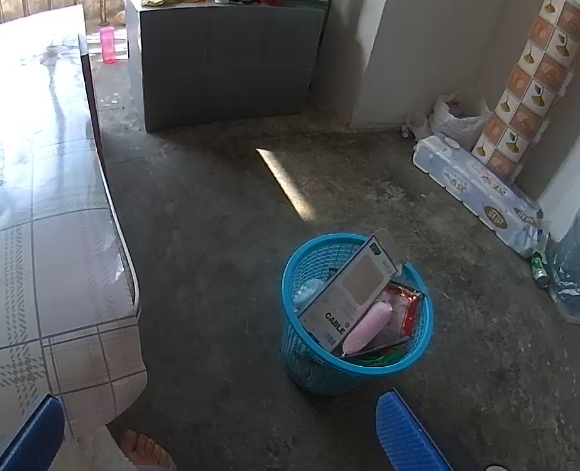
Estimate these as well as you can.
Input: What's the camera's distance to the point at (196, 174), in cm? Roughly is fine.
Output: It's 105 centimeters away.
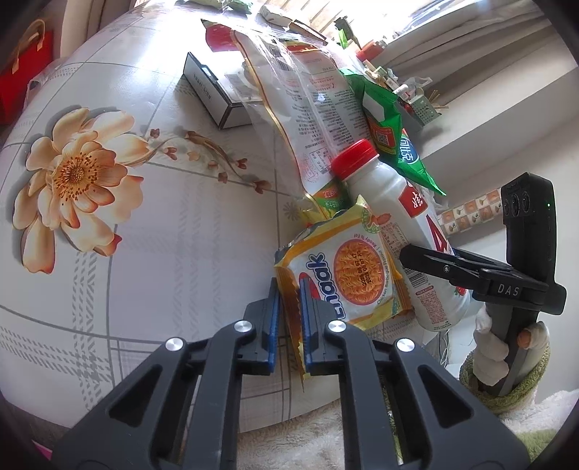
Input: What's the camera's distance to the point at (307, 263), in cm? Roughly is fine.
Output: It's 12 centimeters away.
